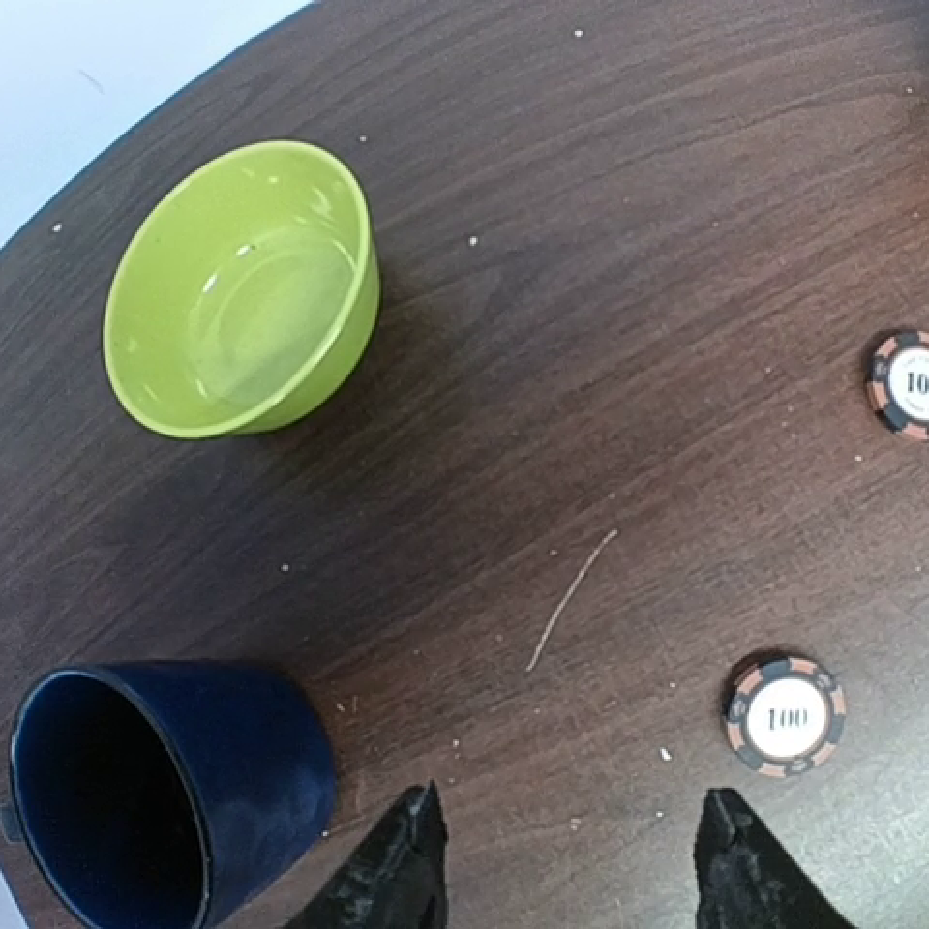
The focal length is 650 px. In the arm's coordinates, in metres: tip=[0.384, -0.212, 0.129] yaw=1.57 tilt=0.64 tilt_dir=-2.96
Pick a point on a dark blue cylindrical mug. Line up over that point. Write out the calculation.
Dark blue cylindrical mug: pixel (144, 850)
Going straight down, the gripper lands at: (616, 715)
Offset right in the picture ≈ -0.165 m
Offset up in the picture ≈ -0.060 m
Picture right, in the arm's axes = (cos(yaw), sin(yaw)) = (cos(1.57), sin(1.57)) = (0.001, 1.000)
Picture up, in the arm's axes = (-sin(yaw), cos(yaw)) = (-1.000, 0.001)
Move = offset right × picture right + offset up × picture up = -0.165 × (0.001, 1.000) + (-0.060) × (-1.000, 0.001) = (0.060, -0.165) m
Goal = tip + move = (0.384, -0.212) + (0.060, -0.165) = (0.444, -0.377) m
Length of the move = √(0.060² + (-0.165)²) = 0.176 m
Lined up already (within 0.02 m)? 0.176 ≥ 0.02, so no
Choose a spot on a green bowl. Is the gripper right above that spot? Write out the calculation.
Green bowl: pixel (242, 300)
Going straight down, the gripper lands at: (616, 715)
Offset right in the picture ≈ -0.147 m
Offset up in the picture ≈ 0.155 m
Picture right, in the arm's axes = (cos(yaw), sin(yaw)) = (cos(1.57), sin(1.57)) = (0.001, 1.000)
Picture up, in the arm's axes = (-sin(yaw), cos(yaw)) = (-1.000, 0.001)
Move = offset right × picture right + offset up × picture up = -0.147 × (0.001, 1.000) + 0.155 × (-1.000, 0.001) = (-0.155, -0.147) m
Goal = tip + move = (0.384, -0.212) + (-0.155, -0.147) = (0.229, -0.359) m
Length of the move = √((-0.155)² + (-0.147)²) = 0.214 m
Lined up (within 0.02 m)? 0.214 ≥ 0.02, so no
